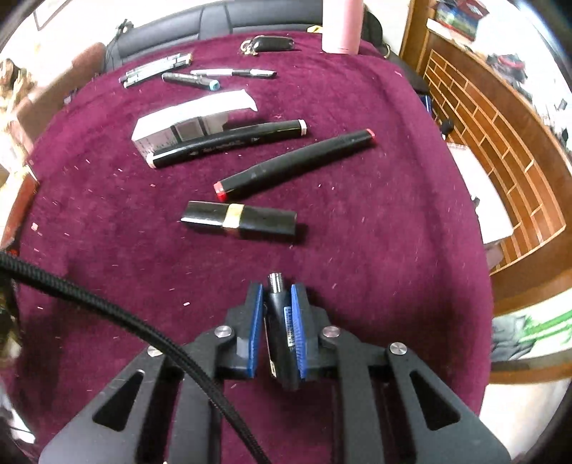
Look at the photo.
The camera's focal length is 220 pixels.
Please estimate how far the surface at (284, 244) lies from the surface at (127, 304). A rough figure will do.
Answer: The surface at (127, 304) lies at a distance from the surface at (284, 244) of about 5 in.
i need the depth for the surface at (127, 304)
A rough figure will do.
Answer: Seen from the camera, the surface at (127, 304) lies at a depth of 5 in.
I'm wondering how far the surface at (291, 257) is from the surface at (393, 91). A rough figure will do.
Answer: Measured point to point, the surface at (393, 91) and the surface at (291, 257) are 10 in apart.
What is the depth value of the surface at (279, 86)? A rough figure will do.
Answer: The surface at (279, 86) appears at a camera distance of 9 in.
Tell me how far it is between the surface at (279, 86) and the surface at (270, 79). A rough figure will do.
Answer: The direct distance between the surface at (279, 86) and the surface at (270, 79) works out to 1 in.
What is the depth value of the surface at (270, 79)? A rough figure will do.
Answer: Along the camera's viewing axis, the surface at (270, 79) is 9 in out.
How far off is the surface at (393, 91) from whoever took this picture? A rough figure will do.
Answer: The surface at (393, 91) is at a depth of 9 in.
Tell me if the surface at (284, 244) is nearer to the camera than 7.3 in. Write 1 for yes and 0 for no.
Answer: 1
